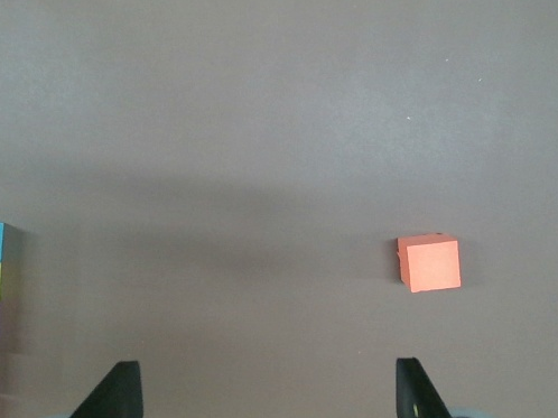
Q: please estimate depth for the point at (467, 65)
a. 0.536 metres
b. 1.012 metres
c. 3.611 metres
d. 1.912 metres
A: a.
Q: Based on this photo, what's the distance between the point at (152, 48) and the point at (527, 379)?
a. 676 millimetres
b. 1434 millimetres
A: a.
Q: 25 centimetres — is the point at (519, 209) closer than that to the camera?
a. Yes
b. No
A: b.
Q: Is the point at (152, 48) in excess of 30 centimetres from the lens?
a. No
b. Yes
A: b.
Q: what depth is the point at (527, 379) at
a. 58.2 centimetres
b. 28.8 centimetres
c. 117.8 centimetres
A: a.
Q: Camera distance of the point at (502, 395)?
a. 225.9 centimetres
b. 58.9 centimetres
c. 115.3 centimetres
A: b.
